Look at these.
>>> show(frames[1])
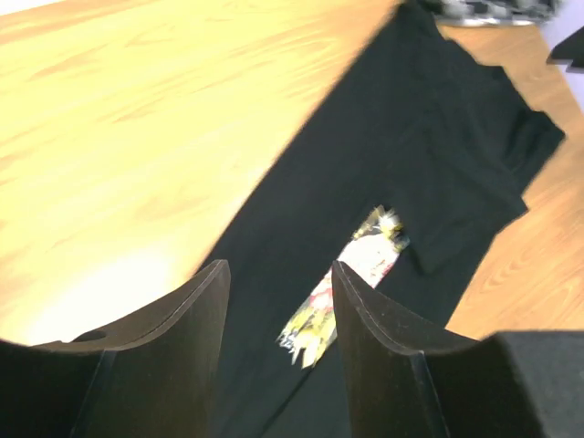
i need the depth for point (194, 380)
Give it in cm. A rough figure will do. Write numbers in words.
ten centimetres
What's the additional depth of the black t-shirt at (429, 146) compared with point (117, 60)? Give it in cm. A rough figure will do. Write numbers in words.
ten centimetres
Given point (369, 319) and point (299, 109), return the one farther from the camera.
point (299, 109)
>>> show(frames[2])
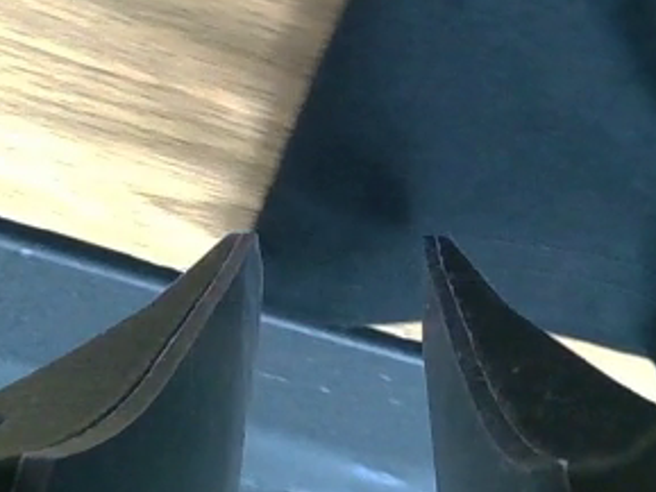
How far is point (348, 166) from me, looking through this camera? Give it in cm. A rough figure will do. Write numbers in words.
sixteen centimetres
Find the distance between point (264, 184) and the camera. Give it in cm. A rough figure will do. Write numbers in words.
seventeen centimetres
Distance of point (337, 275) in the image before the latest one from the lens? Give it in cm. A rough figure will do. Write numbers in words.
thirteen centimetres
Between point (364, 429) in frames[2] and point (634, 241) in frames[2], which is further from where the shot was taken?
point (364, 429) in frames[2]
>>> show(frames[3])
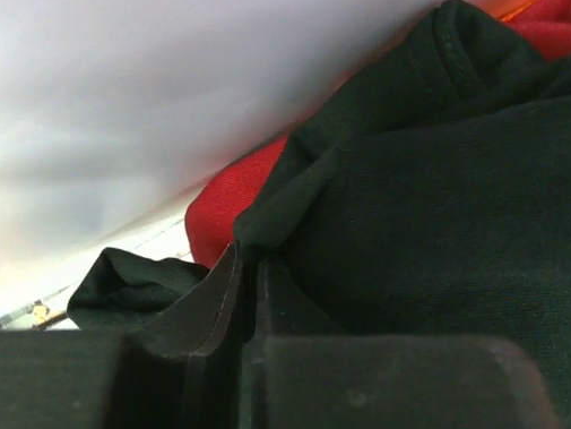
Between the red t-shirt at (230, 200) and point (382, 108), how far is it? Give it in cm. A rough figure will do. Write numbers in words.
seven centimetres
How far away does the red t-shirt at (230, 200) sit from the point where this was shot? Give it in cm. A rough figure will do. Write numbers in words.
seventeen centimetres
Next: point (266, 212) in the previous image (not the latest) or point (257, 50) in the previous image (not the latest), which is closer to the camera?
point (257, 50) in the previous image (not the latest)
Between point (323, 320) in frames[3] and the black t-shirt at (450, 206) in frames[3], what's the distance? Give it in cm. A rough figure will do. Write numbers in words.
five centimetres
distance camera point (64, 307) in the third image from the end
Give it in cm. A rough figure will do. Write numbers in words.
thirty-three centimetres
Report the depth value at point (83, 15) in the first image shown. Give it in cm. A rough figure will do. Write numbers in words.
thirty-seven centimetres
